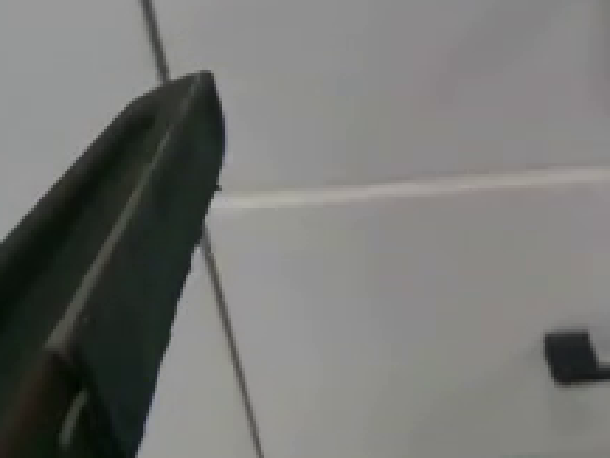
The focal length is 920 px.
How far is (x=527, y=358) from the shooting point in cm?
45.9

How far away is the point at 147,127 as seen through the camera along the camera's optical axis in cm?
11.9

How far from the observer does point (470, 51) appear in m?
0.319

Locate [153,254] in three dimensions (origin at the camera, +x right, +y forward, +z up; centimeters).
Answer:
(-1.6, 11.1, -0.3)

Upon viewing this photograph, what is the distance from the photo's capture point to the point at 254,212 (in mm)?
374

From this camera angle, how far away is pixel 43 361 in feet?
0.290

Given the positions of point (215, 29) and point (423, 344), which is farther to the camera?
point (423, 344)

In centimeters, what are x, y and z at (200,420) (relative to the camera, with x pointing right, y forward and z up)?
(-4.8, 48.3, -9.3)

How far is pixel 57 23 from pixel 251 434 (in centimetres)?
25.7

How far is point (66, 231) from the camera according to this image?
4.08 inches

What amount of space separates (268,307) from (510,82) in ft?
0.504

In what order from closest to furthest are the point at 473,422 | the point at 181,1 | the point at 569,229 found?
the point at 181,1
the point at 569,229
the point at 473,422

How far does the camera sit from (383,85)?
33.0 centimetres

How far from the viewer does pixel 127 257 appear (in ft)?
0.341

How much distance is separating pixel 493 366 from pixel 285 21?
0.231m

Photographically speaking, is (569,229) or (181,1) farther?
(569,229)

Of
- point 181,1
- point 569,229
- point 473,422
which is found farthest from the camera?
point 473,422

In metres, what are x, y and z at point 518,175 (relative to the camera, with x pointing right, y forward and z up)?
(0.086, 0.365, 0.021)

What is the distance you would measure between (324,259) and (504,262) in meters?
0.079

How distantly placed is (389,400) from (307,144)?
0.180 meters

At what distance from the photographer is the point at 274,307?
420 mm

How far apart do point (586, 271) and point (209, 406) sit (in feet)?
0.634
